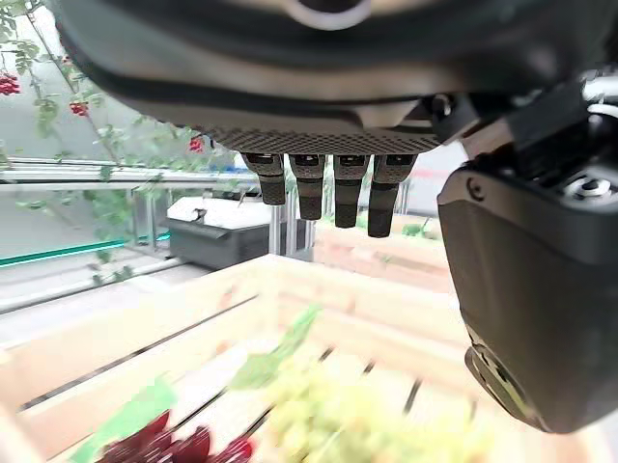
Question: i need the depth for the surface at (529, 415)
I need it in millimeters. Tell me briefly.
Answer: Approximately 92 mm.

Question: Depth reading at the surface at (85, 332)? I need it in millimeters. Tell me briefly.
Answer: Approximately 275 mm.

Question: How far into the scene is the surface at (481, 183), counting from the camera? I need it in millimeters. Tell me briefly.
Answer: About 64 mm from the camera.

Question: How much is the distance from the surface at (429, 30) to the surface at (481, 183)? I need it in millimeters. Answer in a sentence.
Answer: I get 34 mm.

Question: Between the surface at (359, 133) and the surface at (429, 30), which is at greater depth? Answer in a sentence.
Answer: The more distant is the surface at (359, 133).

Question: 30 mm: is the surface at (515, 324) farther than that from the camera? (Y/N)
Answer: Y

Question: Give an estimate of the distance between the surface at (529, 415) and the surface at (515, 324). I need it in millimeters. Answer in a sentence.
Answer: I'd say 42 mm.

